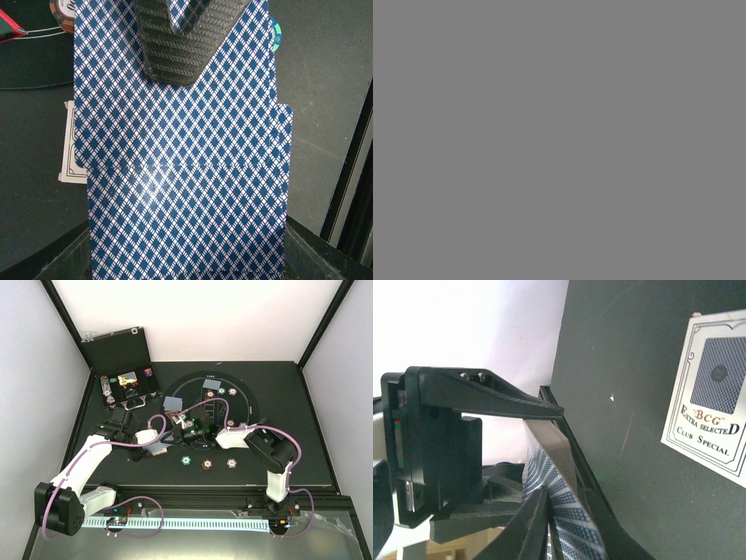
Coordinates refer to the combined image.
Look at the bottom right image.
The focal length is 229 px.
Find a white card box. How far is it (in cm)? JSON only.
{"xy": [707, 414], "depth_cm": 13.6}
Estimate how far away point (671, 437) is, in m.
0.163
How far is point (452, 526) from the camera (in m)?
0.146
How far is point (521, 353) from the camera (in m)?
0.544
